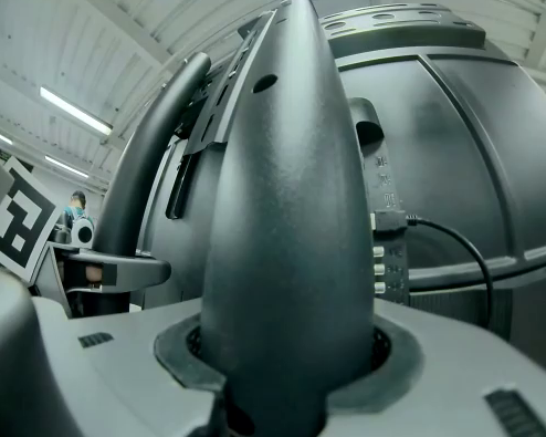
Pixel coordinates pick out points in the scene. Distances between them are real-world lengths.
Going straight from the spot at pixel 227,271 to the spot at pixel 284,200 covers 1.4 inches.
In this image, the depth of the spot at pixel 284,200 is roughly 2.4 inches.
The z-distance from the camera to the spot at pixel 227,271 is 2.5 inches.
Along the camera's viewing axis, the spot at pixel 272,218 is 2.4 inches out.
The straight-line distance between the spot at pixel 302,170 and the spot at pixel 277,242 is 1.2 inches.
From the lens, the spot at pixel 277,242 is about 2.3 inches away.
